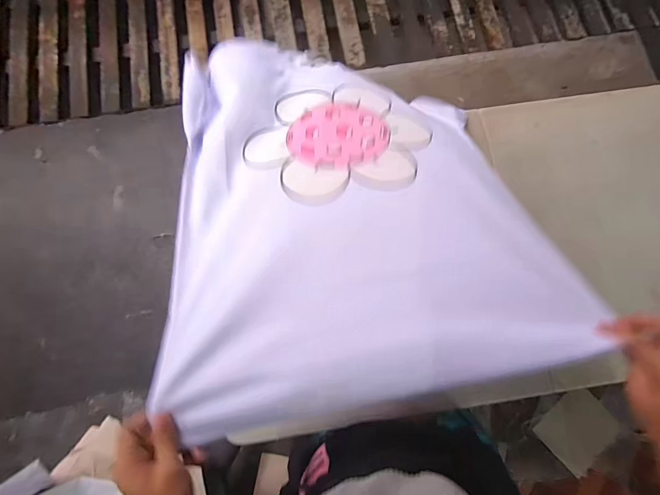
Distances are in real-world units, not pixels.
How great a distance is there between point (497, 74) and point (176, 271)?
182.6 cm

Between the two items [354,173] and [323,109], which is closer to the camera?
[354,173]

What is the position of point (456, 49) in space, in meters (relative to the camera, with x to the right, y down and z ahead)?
(0.645, -1.005, 1.770)

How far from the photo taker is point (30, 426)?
134.9 centimetres

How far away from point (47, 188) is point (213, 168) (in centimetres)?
144.6

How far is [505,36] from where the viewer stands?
1737 mm

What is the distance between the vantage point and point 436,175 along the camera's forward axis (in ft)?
1.682

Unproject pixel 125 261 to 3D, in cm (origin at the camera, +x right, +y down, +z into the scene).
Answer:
(-83.4, 5.6, 147.9)

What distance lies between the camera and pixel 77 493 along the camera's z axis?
0.778 m

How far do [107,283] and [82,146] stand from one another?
65.2 centimetres

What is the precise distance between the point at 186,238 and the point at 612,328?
547mm

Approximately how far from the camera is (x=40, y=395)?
1399 millimetres

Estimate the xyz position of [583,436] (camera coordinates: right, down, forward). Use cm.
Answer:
(89.9, 66.8, 118.9)

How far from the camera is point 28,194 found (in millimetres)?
1619

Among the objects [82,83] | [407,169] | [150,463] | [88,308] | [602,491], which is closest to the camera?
[150,463]

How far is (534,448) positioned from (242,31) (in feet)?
7.255

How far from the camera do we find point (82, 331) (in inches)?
54.57

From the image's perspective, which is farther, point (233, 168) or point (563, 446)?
point (563, 446)

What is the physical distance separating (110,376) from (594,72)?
251.7cm

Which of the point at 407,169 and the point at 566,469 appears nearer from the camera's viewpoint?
the point at 407,169

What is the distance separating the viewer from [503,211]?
458 mm

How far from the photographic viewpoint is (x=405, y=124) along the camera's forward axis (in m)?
0.600

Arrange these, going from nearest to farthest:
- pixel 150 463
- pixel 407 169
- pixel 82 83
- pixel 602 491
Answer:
1. pixel 150 463
2. pixel 407 169
3. pixel 602 491
4. pixel 82 83
